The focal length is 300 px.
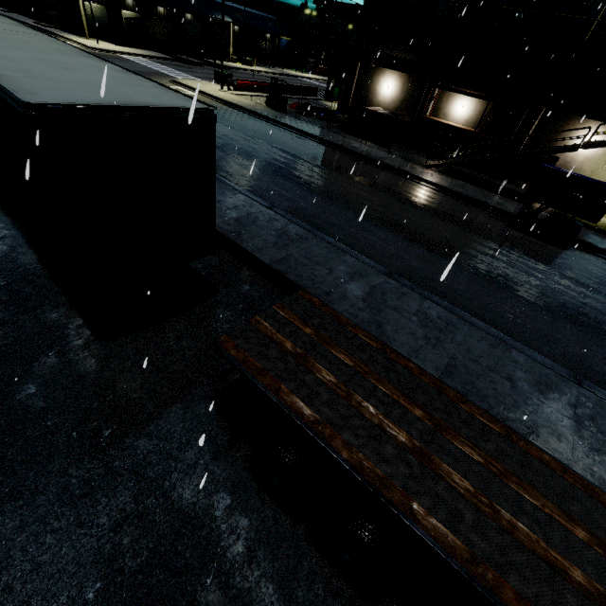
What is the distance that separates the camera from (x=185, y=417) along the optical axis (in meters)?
5.17

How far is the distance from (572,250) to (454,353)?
12.3m

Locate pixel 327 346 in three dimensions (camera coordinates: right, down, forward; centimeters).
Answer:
(38, 68, 479)

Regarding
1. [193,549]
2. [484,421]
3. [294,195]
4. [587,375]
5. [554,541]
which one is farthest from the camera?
[294,195]

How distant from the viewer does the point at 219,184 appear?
1181 cm

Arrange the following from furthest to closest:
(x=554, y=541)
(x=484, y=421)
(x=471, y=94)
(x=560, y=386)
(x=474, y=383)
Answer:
(x=471, y=94)
(x=560, y=386)
(x=474, y=383)
(x=484, y=421)
(x=554, y=541)

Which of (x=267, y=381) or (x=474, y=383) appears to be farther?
(x=474, y=383)

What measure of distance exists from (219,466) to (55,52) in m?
9.17

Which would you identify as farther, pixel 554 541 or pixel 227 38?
pixel 227 38

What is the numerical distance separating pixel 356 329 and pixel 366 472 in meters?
2.33

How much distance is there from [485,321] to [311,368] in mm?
6557

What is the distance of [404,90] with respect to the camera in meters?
26.7

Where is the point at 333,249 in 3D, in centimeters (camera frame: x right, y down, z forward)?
(97, -169, 956)

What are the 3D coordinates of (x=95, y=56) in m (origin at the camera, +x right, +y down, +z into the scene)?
(-4.93, -5.85, 7.19)

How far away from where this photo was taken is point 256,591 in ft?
12.2

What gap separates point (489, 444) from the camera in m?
4.01

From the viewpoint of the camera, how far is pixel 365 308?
760cm

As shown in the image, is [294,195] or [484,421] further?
[294,195]

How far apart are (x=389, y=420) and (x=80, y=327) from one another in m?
6.16

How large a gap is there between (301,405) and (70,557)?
10.3ft

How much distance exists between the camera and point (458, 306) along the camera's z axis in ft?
29.2

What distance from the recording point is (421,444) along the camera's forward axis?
12.6 ft

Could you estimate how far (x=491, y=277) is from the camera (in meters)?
10.7
